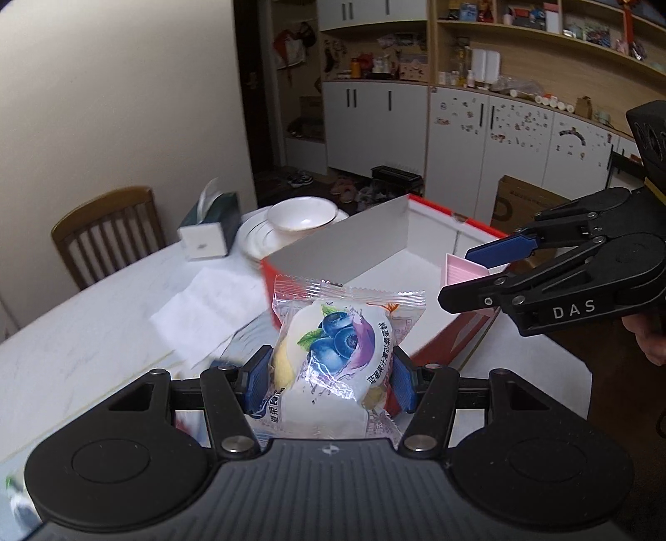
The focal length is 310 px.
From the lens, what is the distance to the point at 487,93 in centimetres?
142.7

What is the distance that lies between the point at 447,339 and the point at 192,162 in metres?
1.239

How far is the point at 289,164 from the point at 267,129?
0.455 metres

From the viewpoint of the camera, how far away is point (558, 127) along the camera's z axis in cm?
120.6

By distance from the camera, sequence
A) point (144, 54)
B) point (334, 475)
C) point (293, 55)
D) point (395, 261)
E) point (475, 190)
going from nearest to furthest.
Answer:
point (334, 475)
point (395, 261)
point (144, 54)
point (475, 190)
point (293, 55)

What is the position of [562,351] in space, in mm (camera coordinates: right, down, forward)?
(331, 105, 342)

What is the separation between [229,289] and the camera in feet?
1.589

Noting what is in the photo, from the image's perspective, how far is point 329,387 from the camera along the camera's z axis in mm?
111

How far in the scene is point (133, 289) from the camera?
50.1cm

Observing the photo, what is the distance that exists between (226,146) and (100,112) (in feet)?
1.936

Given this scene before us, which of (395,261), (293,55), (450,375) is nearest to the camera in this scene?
(450,375)

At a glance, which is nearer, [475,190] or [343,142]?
[475,190]

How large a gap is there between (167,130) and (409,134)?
5.183ft

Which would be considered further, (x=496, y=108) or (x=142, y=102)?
(x=496, y=108)

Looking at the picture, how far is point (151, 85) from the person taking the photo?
34.34 inches

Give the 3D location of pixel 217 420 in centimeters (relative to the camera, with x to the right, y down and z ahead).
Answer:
(-2.8, 3.5, 6.8)

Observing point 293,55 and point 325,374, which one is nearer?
point 325,374

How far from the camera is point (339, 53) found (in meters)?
2.191

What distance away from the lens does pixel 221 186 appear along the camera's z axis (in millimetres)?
1307

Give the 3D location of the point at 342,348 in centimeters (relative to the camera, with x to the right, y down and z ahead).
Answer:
(0.5, 2.8, 12.1)

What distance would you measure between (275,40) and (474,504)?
3.300 metres

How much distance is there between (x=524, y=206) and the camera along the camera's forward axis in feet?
4.780

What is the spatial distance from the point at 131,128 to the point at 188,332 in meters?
0.972
